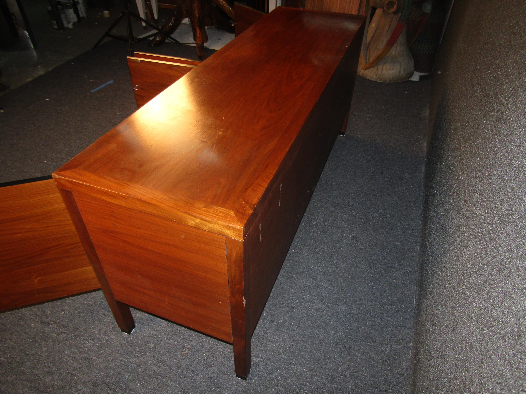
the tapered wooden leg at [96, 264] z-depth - 119.0 cm
